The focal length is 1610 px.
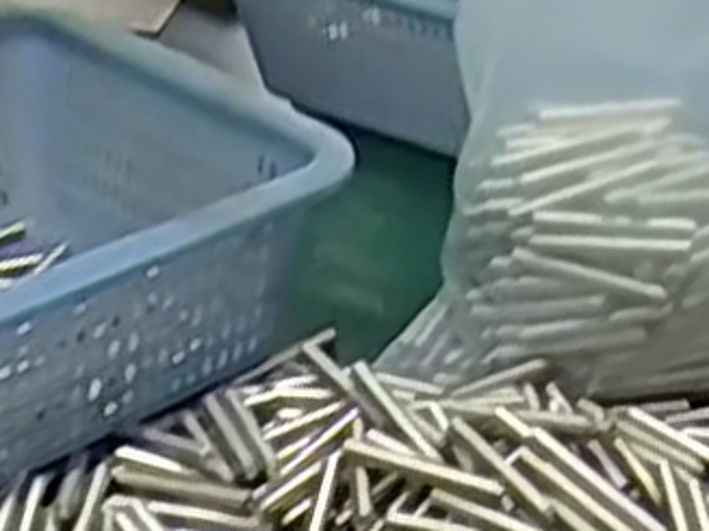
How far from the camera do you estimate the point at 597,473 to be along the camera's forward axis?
21.79 inches

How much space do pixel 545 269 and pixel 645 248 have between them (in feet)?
0.131

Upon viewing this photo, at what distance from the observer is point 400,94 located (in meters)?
0.816

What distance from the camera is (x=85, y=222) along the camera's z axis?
74.0 centimetres

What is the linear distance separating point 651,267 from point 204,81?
0.666 ft

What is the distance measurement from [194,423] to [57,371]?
52 mm

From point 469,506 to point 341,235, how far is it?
1.192 ft

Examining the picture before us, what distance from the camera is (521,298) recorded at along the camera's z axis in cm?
59.8

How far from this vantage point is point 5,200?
29.67 inches

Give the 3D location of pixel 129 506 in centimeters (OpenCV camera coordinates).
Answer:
(-7.5, 8.1, 54.7)

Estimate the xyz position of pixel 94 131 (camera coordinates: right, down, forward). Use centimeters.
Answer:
(-11.2, -5.8, 71.6)

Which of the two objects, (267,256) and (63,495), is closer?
(63,495)

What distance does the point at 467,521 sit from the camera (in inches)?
21.15

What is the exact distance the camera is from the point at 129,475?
57.3 centimetres

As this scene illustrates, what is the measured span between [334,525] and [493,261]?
12.3 cm

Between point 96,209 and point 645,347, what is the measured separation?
0.269 metres

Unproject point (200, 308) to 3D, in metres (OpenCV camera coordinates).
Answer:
(-0.058, 0.017, 0.623)

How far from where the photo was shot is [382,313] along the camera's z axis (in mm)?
876

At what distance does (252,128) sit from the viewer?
0.645 m
